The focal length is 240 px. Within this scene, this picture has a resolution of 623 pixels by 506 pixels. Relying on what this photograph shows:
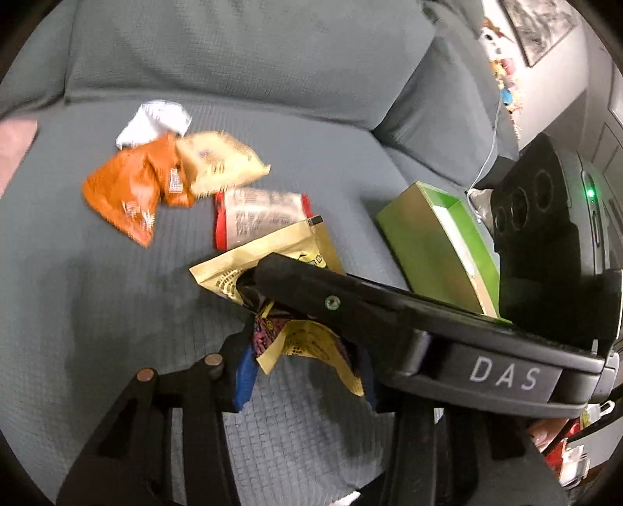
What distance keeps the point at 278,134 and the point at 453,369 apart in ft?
1.176

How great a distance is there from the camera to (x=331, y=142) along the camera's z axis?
1.288 feet

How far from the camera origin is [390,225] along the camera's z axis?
0.283m

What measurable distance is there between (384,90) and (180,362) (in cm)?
56.9

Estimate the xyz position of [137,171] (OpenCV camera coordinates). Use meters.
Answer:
(-0.130, -0.062, 0.136)

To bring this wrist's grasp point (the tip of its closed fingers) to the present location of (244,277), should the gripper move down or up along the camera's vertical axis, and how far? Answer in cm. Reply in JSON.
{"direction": "up", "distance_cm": 2.4}

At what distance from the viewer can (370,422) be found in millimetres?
166

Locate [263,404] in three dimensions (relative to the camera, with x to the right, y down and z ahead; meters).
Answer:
(-0.033, 0.105, 0.141)

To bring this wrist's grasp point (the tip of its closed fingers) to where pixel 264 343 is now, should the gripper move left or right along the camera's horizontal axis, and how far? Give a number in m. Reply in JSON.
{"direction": "left", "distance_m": 0.020}

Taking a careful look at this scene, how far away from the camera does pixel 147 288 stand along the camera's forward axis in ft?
0.472

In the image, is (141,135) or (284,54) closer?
(141,135)

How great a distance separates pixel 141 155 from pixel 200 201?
0.250ft

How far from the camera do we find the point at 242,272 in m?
0.115

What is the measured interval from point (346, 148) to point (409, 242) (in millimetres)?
240

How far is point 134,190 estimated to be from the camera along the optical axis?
139 mm

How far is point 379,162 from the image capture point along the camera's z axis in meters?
0.455

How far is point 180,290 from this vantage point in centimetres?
15.7

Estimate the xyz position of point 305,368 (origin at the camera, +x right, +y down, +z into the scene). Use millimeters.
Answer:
(-5, 88, 170)

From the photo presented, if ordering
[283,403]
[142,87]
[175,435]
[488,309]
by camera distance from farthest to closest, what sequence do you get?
1. [488,309]
2. [142,87]
3. [283,403]
4. [175,435]

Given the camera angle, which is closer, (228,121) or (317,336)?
(317,336)

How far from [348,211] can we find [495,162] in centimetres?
102.4

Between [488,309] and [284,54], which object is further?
[488,309]

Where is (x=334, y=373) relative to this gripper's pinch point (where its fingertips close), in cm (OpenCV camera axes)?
(1.9, 6.2, 4.7)

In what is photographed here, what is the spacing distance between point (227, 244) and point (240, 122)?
0.219m

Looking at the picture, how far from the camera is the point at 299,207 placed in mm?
244

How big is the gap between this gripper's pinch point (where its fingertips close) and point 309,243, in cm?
4.4

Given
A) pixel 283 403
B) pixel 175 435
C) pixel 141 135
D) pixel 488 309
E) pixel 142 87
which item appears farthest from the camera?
pixel 488 309
